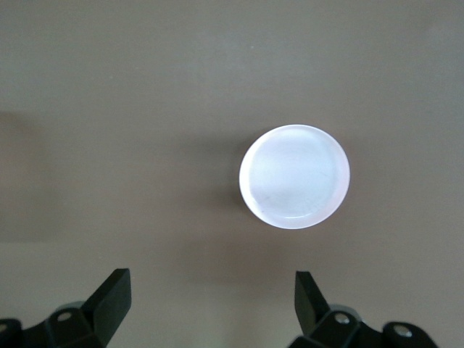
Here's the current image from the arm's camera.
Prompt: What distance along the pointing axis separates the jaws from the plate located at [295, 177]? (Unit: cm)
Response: 33.1 centimetres

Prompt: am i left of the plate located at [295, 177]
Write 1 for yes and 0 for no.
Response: 1

